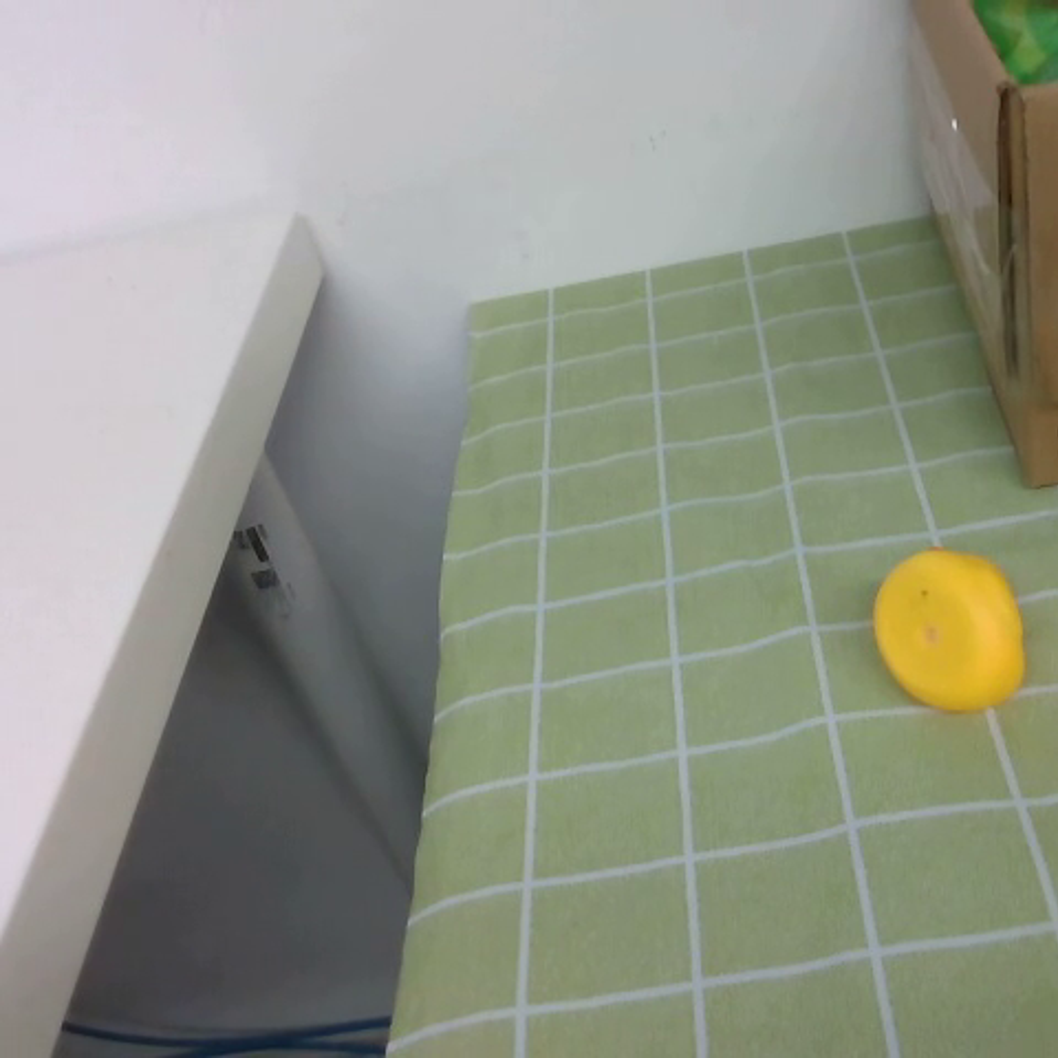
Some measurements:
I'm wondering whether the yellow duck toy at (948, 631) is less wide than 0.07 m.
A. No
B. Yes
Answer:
B
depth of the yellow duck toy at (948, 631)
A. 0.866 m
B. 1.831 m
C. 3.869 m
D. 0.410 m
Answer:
D
